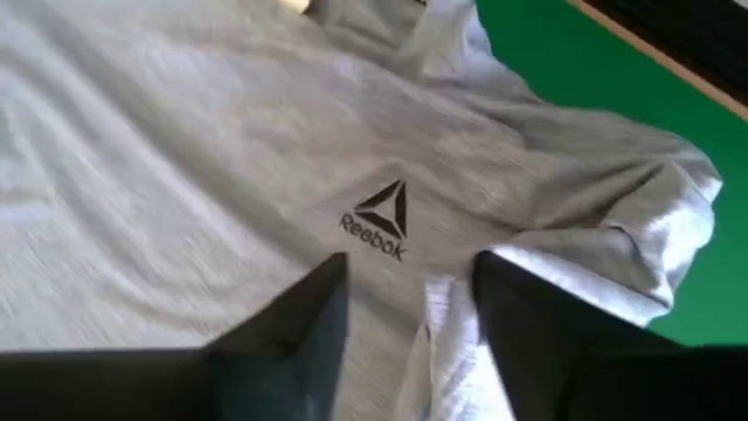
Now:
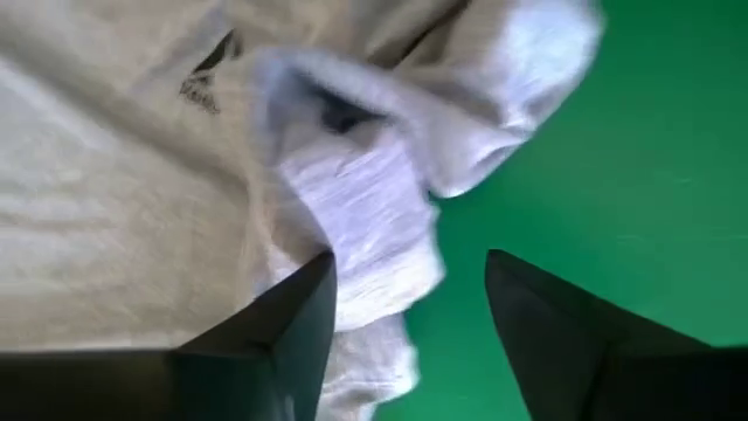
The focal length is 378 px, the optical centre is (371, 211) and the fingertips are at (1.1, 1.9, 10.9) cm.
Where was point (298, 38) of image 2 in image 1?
[467, 201]
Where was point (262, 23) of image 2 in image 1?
[433, 184]
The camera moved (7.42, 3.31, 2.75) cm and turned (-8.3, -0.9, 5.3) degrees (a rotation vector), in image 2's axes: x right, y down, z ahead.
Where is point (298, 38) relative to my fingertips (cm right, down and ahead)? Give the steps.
Same point in image 1: (467, 201)
Lens distortion: small
Without the rotation = (467, 201) rotated by (8.3, 0.9, -5.3) degrees = (471, 136)
Disparity in x = 471 − 298 = 173 px
Pixels from centre = 471 − 371 = 100 px
Depth = (focal length × move right − pixels from centre × move ahead) ÷ disparity = (378 × 7.42 − 100 × 2.75) ÷ 173 = (2804.76 − 275) ÷ 173 = 2529.76 ÷ 173 = 14.6 cm
Right of the camera = (x − centre x) × depth ÷ focal length = (298 − 371) × 14.6 ÷ 378 = -2.8 cm
Down from the camera = (y − centre y) × depth ÷ focal length = (38 − 211) × 14.6 ÷ 378 = -6.7 cm
From the fingertips = (right, down, depth) − fingertips = (-2.8, -6.7, 14.6) − (1.1, 1.9, 10.9) = (-3.9, -8.6, 3.7) cm
Is that point where the fingertips would close? no
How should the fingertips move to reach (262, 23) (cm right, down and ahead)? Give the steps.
Same point in image 1: (433, 184)
Lens distortion: small
Without the rotation = (433, 184) rotated by (8.3, 0.9, -5.3) degrees = (435, 122)
Disparity in x = 435 − 262 = 173 px
Pixels from centre = 435 − 371 = 64 px
Depth = (focal length × move right − pixels from centre × move ahead) ÷ disparity = (378 × 7.42 − 64 × 2.75) ÷ 173 = (2804.76 − 176) ÷ 173 = 2628.76 ÷ 173 = 15.2 cm
Right of the camera = (x − centre x) × depth ÷ focal length = (262 − 371) × 15.2 ÷ 378 = -4.4 cm
Down from the camera = (y − centre y) × depth ÷ focal length = (23 − 211) × 15.2 ÷ 378 = -7.6 cm
From the fingertips = (right, down, depth) − fingertips = (-4.4, -7.6, 15.2) − (1.1, 1.9, 10.9) = (-5.5, -9.5, 4.3) cm
Is that point where the fingertips would close? no
